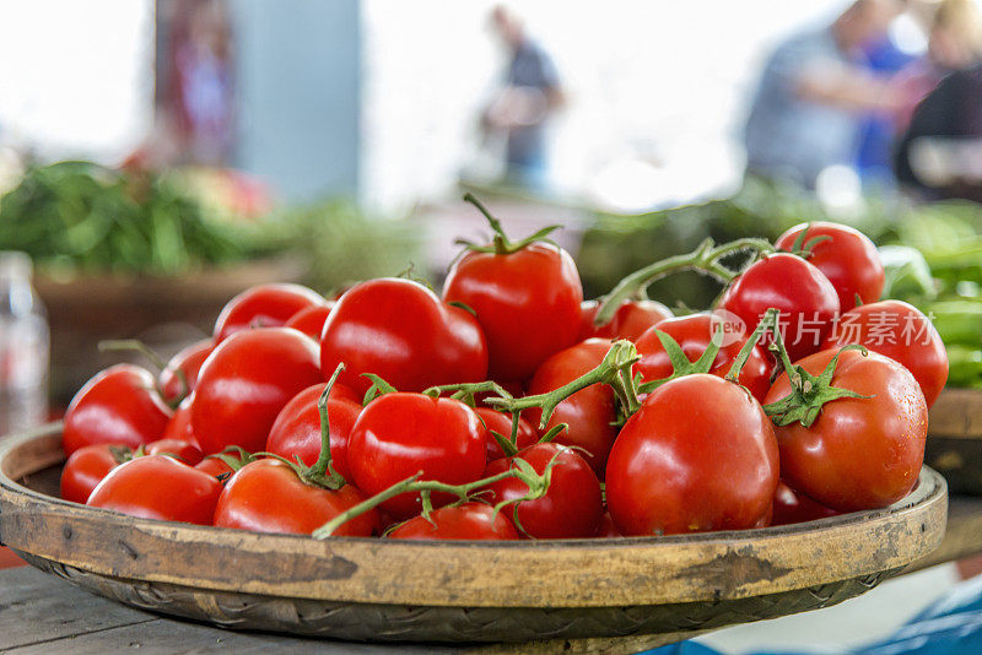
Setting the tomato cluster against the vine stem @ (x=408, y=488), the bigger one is the tomato cluster.
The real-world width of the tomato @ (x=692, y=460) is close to 75 millimeters.
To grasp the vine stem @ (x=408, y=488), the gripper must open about 5 millimeters.
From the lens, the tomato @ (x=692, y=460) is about 630 millimeters away.
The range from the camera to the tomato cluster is 669 millimeters.
